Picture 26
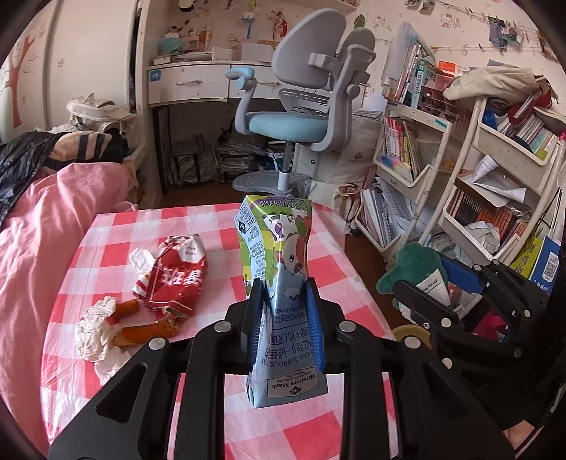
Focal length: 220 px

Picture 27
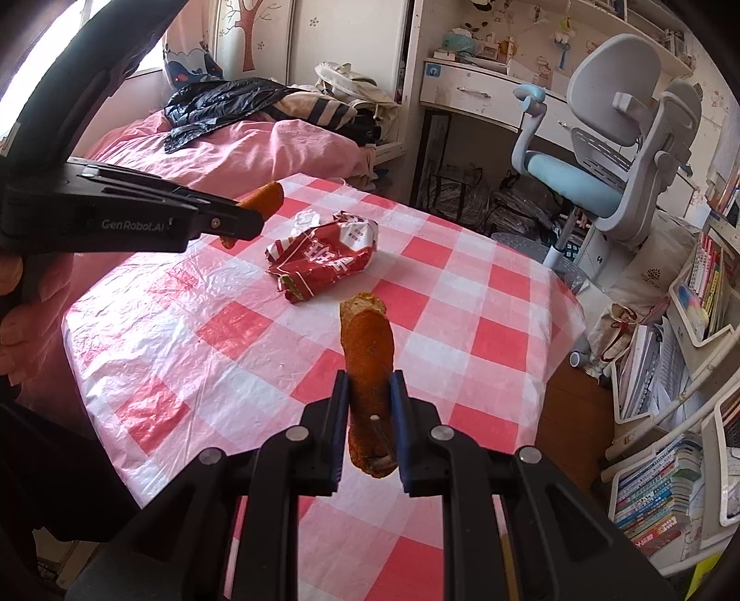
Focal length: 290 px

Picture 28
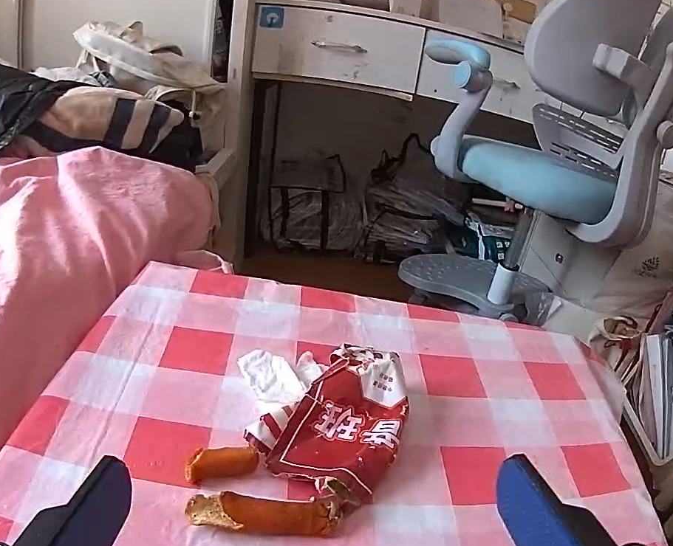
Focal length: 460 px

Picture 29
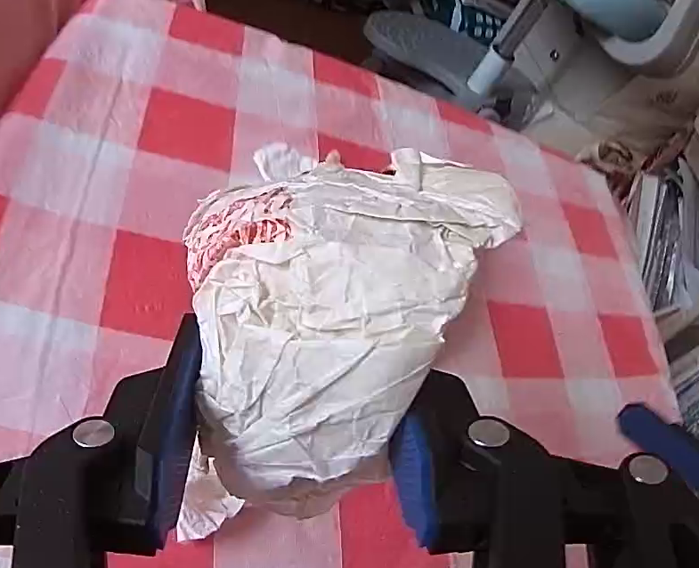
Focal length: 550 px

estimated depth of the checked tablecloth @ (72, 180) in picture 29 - 10 in.
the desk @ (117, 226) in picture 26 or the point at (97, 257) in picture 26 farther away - The desk @ (117, 226) in picture 26.
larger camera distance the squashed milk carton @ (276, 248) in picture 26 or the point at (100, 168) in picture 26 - The point at (100, 168) in picture 26.
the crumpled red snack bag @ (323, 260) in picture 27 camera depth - 12 in.
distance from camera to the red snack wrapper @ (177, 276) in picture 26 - 11 in.
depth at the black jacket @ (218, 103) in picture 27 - 25 in.
